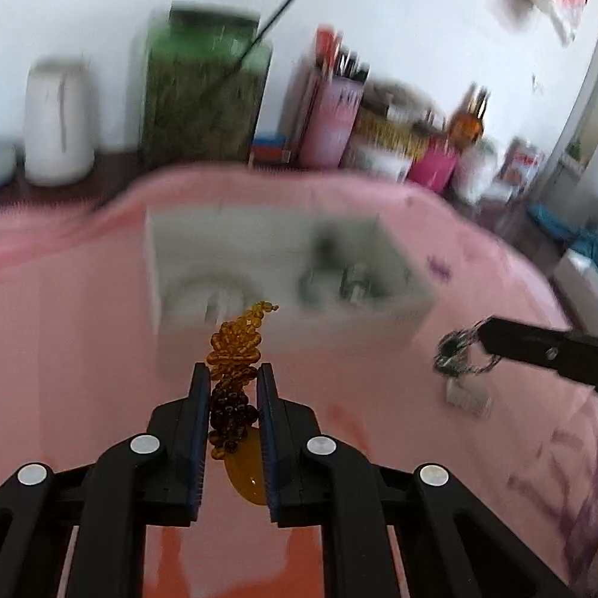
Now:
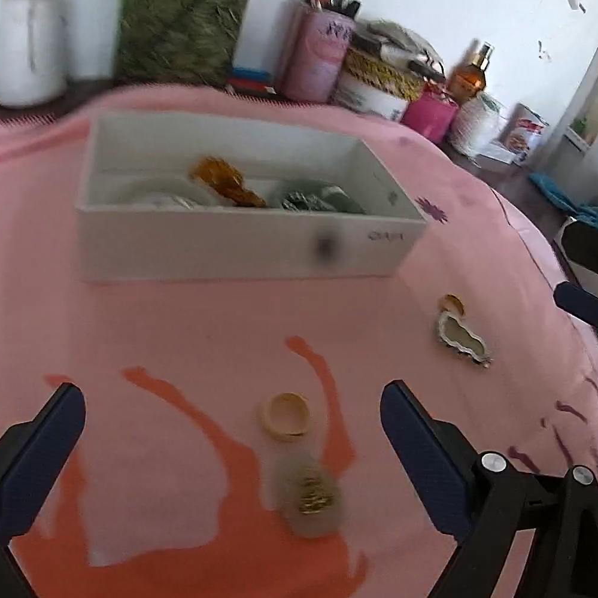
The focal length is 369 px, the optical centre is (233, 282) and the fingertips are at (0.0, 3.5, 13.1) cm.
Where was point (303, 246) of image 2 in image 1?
[336, 330]
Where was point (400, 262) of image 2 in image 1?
[415, 331]
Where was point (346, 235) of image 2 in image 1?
[371, 319]
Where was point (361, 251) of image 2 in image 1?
[383, 327]
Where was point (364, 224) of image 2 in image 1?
[386, 308]
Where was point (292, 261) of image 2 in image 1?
[327, 342]
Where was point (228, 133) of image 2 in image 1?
[263, 224]
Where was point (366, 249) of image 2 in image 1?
[387, 326]
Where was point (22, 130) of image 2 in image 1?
[67, 218]
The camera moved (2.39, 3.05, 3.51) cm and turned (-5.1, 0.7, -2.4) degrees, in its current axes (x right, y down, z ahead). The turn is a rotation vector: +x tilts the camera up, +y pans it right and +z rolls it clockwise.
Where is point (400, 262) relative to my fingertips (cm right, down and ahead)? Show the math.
Match in image 1: (415, 331)
Lens distortion: too large to triangulate
Depth by eye ~ 21.3 cm
Right of the camera ~ 10.4 cm
Down from the camera ~ -1.3 cm
From the fingertips = (right, down, depth) - fingertips = (10.4, -1.3, 21.3) - (0.0, 3.5, 13.1) = (10.4, -4.8, 8.2) cm
Between the fingers? no
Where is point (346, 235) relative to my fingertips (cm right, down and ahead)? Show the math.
Match in image 1: (371, 319)
Lens distortion: too large to triangulate
Depth by eye ~ 18.1 cm
Right of the camera ~ 5.8 cm
Down from the camera ~ -2.4 cm
From the fingertips = (right, down, depth) - fingertips = (5.8, -2.4, 18.1) - (0.0, 3.5, 13.1) = (5.8, -5.9, 5.0) cm
Between the fingers? no
